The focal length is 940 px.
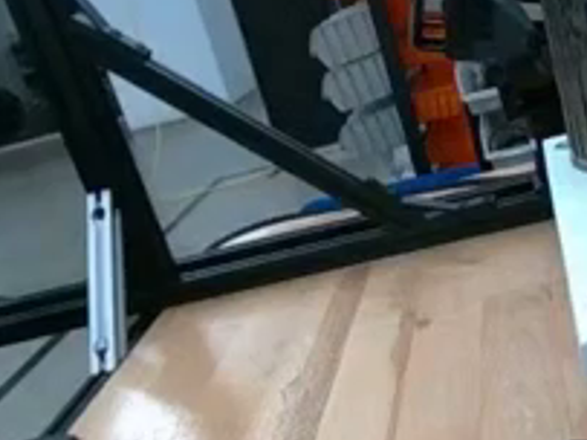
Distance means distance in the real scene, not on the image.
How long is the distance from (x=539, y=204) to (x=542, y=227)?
21 millimetres

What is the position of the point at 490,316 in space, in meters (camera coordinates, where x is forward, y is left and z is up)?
(0.596, -0.127, -0.062)

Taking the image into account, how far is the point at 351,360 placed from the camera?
604mm

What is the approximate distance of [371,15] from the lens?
8.968 ft

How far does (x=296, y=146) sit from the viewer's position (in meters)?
0.77

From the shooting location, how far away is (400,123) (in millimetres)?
2824

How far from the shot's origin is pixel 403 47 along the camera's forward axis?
108.12 inches

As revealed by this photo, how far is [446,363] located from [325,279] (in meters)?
0.23

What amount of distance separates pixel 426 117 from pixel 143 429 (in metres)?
2.27

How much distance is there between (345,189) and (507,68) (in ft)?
0.55

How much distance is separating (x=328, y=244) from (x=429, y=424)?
12.66 inches

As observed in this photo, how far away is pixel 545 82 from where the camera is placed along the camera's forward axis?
2.266 feet

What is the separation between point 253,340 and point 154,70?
225 millimetres

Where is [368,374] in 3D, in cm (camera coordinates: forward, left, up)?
(57.5, -4.7, -9.5)

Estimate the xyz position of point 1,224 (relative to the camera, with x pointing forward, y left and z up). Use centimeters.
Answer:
(452.6, 124.2, -3.6)

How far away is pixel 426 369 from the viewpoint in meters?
0.56

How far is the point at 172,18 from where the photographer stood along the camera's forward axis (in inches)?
203.54

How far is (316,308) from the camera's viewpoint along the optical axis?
71.9 centimetres
